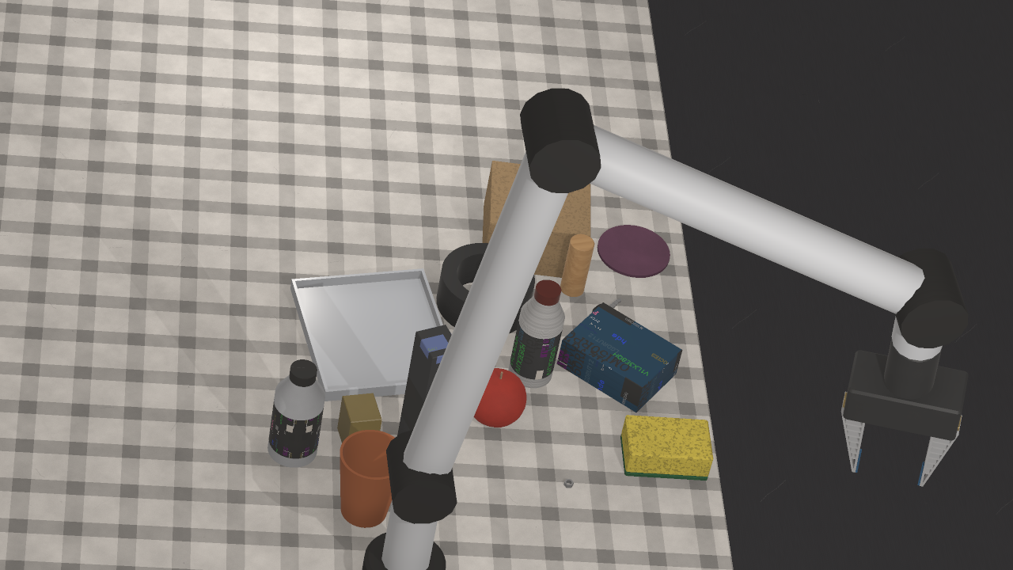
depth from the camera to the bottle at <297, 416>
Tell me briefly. Looks like 3.22 meters.
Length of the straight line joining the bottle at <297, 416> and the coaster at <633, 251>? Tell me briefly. Around 0.59 meters, point to point.
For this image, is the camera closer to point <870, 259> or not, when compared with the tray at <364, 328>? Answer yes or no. yes
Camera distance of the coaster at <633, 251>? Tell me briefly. 3.62 meters or so.
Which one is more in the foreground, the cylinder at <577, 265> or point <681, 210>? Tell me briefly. Point <681, 210>, I think.
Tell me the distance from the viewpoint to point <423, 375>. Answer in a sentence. I'd estimate 3.20 meters.
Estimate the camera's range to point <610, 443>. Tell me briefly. Looks like 3.38 meters.
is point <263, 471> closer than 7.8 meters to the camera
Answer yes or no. yes
